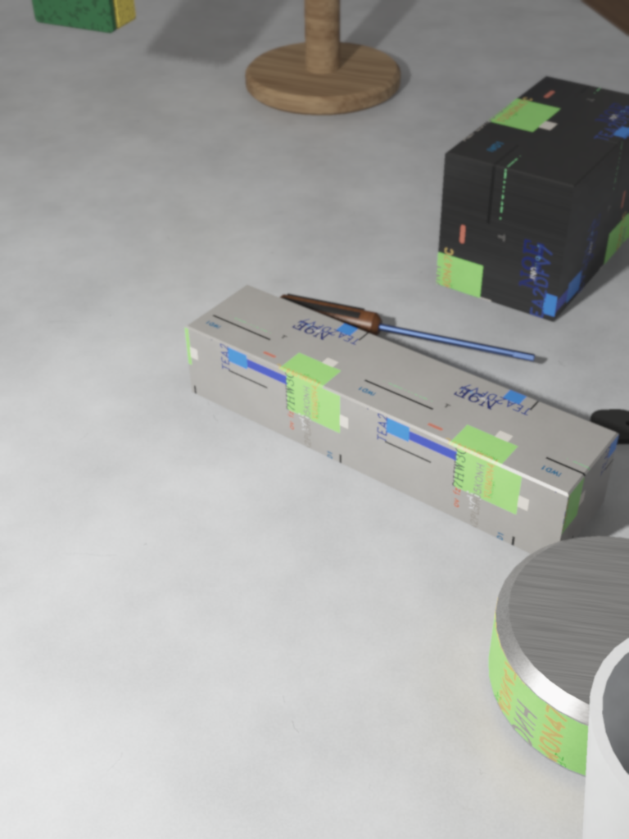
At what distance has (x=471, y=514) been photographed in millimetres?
430

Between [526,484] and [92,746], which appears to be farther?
[526,484]

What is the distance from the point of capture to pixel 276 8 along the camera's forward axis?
937 millimetres

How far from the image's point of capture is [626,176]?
1.862ft

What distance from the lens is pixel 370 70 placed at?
0.783m

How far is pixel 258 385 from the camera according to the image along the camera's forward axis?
1.546 feet

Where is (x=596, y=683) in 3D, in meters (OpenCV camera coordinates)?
(0.072, 0.067, 0.268)

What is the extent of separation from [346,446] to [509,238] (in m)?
0.156

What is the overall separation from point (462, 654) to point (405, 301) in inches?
9.24

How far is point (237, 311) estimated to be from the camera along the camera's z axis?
490 millimetres

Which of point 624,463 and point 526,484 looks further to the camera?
point 624,463

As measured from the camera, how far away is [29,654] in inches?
15.22

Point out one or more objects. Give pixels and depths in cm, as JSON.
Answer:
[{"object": "box", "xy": [537, 198], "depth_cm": 51.4}]

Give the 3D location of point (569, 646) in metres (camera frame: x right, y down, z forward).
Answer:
(0.083, 0.073, 0.342)

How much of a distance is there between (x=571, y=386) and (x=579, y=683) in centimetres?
20.5

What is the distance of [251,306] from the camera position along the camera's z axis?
0.493 meters

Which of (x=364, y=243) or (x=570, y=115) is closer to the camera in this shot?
(x=570, y=115)

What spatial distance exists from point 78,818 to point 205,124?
0.530m
